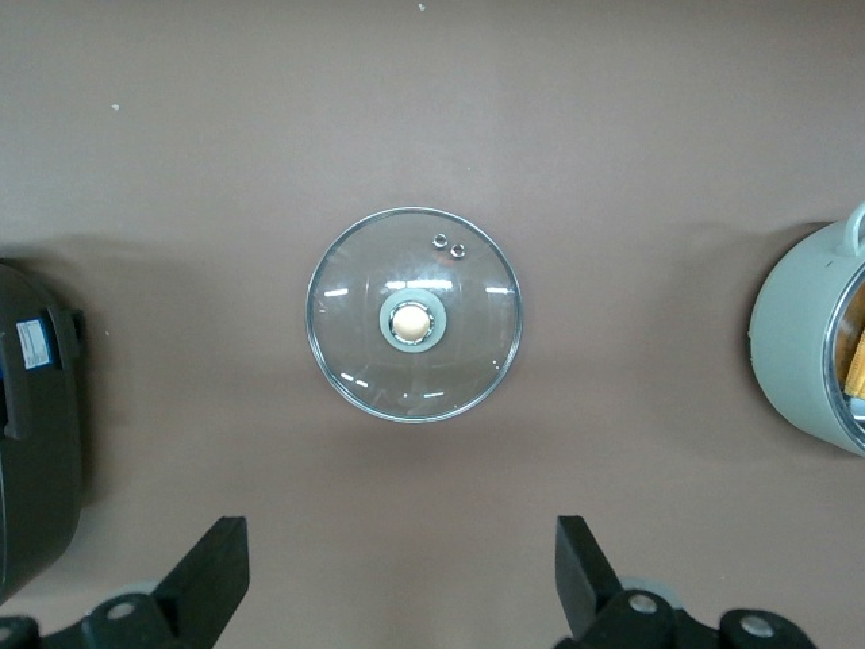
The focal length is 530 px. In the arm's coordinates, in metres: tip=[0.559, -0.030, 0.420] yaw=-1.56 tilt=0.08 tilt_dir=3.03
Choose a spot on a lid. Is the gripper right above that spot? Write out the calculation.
Lid: pixel (415, 307)
Going straight down, the gripper lands at: (430, 327)
Error right in the image ≈ -0.016 m
Error up in the image ≈ 0.020 m
Image right, in the arm's axes = (cos(yaw), sin(yaw)) = (cos(-1.56), sin(-1.56)) = (0.011, -1.000)
Image up, in the arm's axes = (-sin(yaw), cos(yaw)) = (1.000, 0.011)
Move = error right × image right + error up × image up = -0.016 × (0.011, -1.000) + 0.020 × (1.000, 0.011) = (0.020, 0.016) m
Target = tip + move = (0.559, -0.030) + (0.020, 0.016) = (0.579, -0.014) m
Distance to move = √(0.020² + 0.016²) = 0.026 m
Lined up (within 0.02 m)? 0.026 ≥ 0.02, so no
